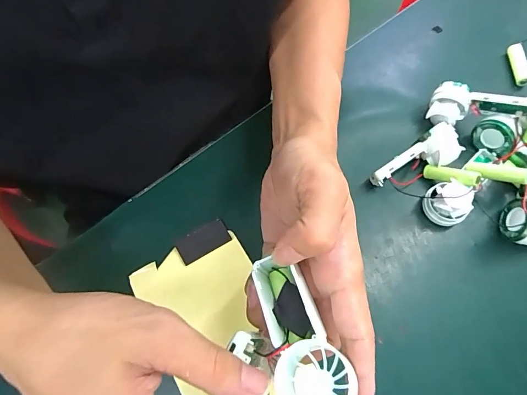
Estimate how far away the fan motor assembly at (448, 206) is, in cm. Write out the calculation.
Edge pixels: (421, 205), (473, 205)
Physical span ~ 4.9 cm
Span in the image = 473 - 421 = 52 px
Focal length ~ 350 px
Depth = focal length * physical span / span in the image = 350 * 4.9 / 52 = 33.0 cm
